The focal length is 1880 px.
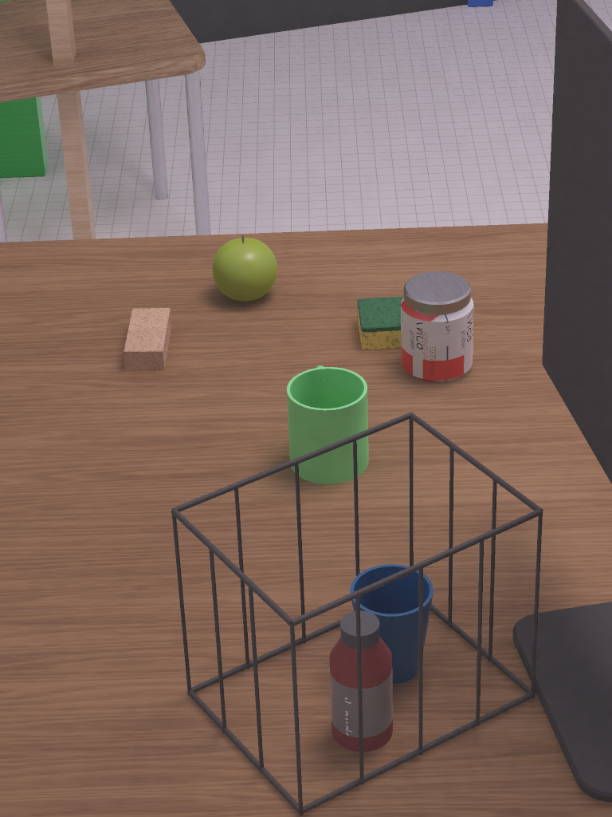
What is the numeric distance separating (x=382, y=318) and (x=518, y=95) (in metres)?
2.424

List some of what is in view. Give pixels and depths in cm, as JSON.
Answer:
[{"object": "box", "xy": [147, 339], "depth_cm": 195.5}, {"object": "cup", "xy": [397, 614], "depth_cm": 147.8}]

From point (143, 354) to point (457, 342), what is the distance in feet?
1.066

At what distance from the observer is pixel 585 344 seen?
1526 millimetres

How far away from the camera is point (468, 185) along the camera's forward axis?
3.898 m

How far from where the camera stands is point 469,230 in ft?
7.166

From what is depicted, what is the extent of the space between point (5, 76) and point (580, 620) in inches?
79.68

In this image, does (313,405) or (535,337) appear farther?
(535,337)

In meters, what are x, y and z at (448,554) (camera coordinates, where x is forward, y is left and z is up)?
(1.367, -0.104, -0.107)

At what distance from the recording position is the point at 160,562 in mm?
1675

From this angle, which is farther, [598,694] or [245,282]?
[245,282]

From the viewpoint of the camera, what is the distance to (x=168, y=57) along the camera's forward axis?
131.38 inches

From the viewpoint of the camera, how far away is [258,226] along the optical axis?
377.6 cm

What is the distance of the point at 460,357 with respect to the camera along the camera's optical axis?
1.896m

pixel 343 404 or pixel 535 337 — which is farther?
pixel 535 337

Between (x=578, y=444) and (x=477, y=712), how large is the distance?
16.22 inches

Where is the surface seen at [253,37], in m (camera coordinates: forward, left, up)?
(4.617, 0.129, 0.911)

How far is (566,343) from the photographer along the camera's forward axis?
1580 millimetres
